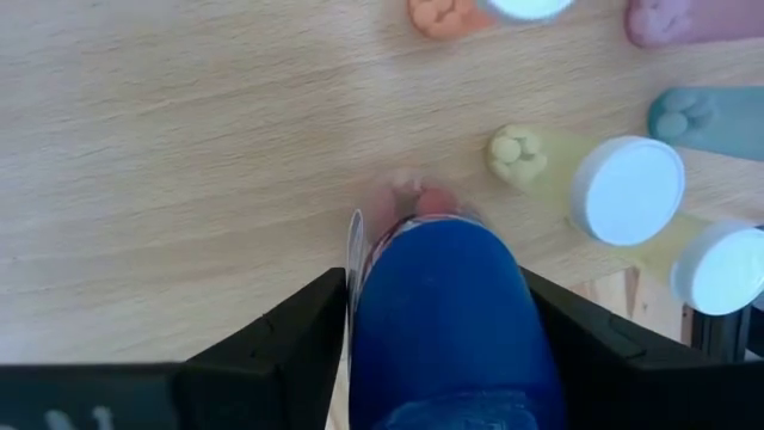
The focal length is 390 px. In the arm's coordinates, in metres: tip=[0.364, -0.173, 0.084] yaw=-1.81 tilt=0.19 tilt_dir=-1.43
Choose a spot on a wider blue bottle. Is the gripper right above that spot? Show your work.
Wider blue bottle: at (455, 370)
Where the gripper would land: (425, 282)
Error right in the picture: about -0.008 m (measured parallel to the ground, though from here the point appears right of the landing spot)
Error up in the picture: about 0.006 m (measured parallel to the ground, though from here the point appears below the landing spot)
Picture right, in the arm's axes = (cos(yaw), sin(yaw)) = (cos(-1.81), sin(-1.81)) = (-0.237, -0.972)
Picture up, in the arm's axes = (-sin(yaw), cos(yaw)) = (0.972, -0.237)
Move = error right * picture right + error up * picture up = -0.008 * (-0.237, -0.972) + 0.006 * (0.972, -0.237) = (0.008, 0.006) m
New position = tip + move = (0.364, -0.173) + (0.008, 0.006) = (0.372, -0.167) m
Length of the move = sqrt(0.008^2 + 0.006^2) = 0.010 m
Lined up (within 0.02 m)? 0.010 < 0.02, so yes
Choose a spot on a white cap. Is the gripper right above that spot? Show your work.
White cap: at (627, 186)
Where the gripper would land: (425, 282)
Error right in the picture: about 0.042 m
Error up in the picture: about 0.030 m
Picture right, in the arm's axes = (cos(yaw), sin(yaw)) = (cos(-1.81), sin(-1.81)) = (-0.237, -0.972)
Picture up, in the arm's axes = (-sin(yaw), cos(yaw)) = (0.972, -0.237)
Move = error right * picture right + error up * picture up = 0.042 * (-0.237, -0.972) + 0.030 * (0.972, -0.237) = (0.019, -0.048) m
New position = tip + move = (0.364, -0.173) + (0.019, -0.048) = (0.383, -0.221) m
Length of the move = sqrt(0.019^2 + (-0.048)^2) = 0.052 m
Lined up (within 0.02 m)? 0.052 >= 0.02, so no
